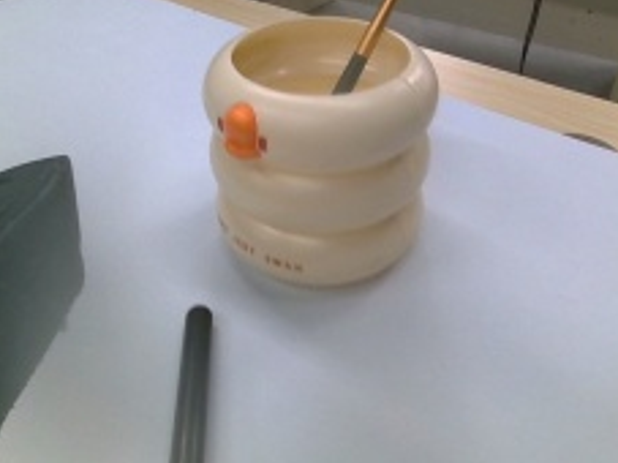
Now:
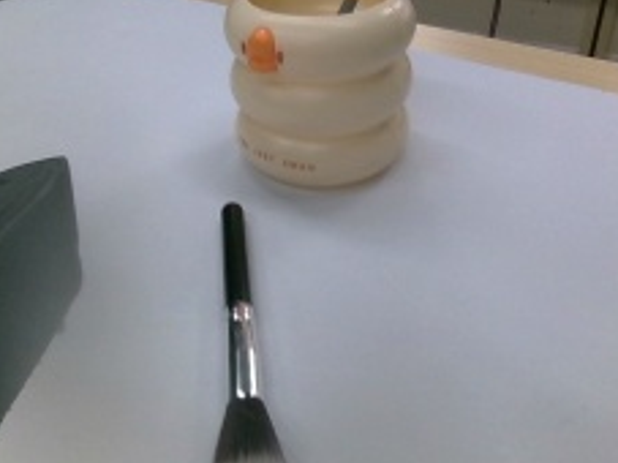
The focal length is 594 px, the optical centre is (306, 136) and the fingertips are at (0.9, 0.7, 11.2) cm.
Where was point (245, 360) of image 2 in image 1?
out of view
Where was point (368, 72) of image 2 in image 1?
[374, 162]
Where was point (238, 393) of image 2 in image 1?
out of view
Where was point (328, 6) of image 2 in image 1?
[332, 60]
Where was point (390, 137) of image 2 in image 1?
[399, 230]
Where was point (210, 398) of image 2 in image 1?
out of view
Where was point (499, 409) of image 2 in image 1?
out of view
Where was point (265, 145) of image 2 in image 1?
[247, 233]
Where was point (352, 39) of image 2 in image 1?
[354, 124]
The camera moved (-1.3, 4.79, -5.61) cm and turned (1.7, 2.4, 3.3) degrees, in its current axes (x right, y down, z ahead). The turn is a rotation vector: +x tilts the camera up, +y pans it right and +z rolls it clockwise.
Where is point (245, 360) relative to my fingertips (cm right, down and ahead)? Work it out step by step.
Same point in image 1: out of view, so can't triangulate
Depth ≈ 22.5 cm
Right of the camera = (x - centre x) × depth / focal length = (245 - 306) × 22.5 / 594 = -2.3 cm
Down from the camera = (y - centre y) × depth / focal length = (360 - 136) × 22.5 / 594 = 8.5 cm
From the fingertips = (right, down, depth) - fingertips = (-2.3, 8.5, 22.5) - (0.9, 0.7, 11.2) = (-3.2, 7.8, 11.3) cm
If I closed now, would that point be between the fingertips? no
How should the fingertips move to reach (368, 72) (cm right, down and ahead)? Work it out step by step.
Same point in image 1: (374, 162)
Lens distortion: small
Corrected for the turn = (374, 162) rotated by (-1.7, -2.4, -3.3) degrees = (351, 176)
Shift in y = 176 - 72 = 104 px
Pixels from centre = 176 - 136 = 40 px
Depth = (focal length × move down - pixels from centre × move ahead) / shift = (594 × 4.79 - 40 × (-5.61)) / 104 = (2845.26 - (-224.4)) / 104 = 3069.66 / 104 = 29.5 cm
Right of the camera = (x - centre x) × depth / focal length = (368 - 306) × 29.5 / 594 = 3.1 cm
Down from the camera = (y - centre y) × depth / focal length = (72 - 136) × 29.5 / 594 = -3.2 cm
From the fingertips = (right, down, depth) - fingertips = (3.1, -3.2, 29.5) - (0.9, 0.7, 11.2) = (2.2, -3.9, 18.3) cm
If I closed now, would that point be between the fingertips? no
